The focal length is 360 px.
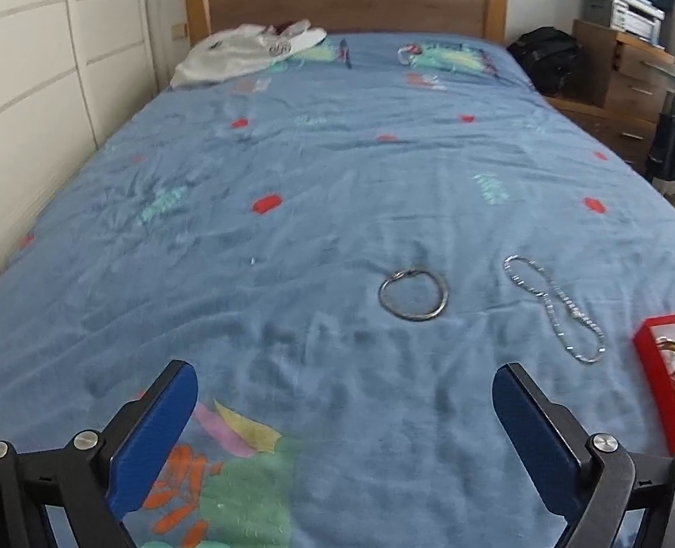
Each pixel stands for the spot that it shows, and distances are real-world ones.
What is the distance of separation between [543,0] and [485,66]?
0.80 m

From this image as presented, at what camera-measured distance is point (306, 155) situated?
0.62 metres

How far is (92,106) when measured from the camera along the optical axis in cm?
108.6

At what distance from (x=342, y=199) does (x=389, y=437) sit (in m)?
0.34

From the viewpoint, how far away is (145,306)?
0.37 m

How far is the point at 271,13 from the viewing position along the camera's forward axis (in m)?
1.36

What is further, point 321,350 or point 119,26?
point 119,26

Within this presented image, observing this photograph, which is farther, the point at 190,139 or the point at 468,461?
the point at 190,139

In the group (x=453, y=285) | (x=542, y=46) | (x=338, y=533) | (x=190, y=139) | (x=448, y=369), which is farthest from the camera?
(x=542, y=46)

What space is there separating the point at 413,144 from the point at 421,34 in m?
0.99

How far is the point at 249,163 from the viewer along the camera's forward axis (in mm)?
610

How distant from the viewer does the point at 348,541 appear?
0.703 ft

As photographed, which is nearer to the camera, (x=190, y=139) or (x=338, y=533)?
(x=338, y=533)

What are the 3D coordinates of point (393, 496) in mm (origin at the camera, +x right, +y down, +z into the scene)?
(42, 172, 239)

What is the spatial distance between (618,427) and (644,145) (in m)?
1.99

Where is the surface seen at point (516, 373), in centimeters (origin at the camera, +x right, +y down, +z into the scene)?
(5.3, 3.0, 9.5)

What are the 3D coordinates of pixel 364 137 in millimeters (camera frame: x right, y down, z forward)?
(52, -269, 680)

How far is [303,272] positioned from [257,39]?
1187mm

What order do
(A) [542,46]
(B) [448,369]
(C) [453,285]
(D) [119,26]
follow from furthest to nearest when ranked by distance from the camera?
(A) [542,46] → (D) [119,26] → (C) [453,285] → (B) [448,369]

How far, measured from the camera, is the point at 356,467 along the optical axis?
0.26 metres

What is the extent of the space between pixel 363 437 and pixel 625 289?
385 millimetres

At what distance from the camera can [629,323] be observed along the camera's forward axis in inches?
12.83

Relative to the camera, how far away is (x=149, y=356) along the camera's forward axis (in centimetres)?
32.7
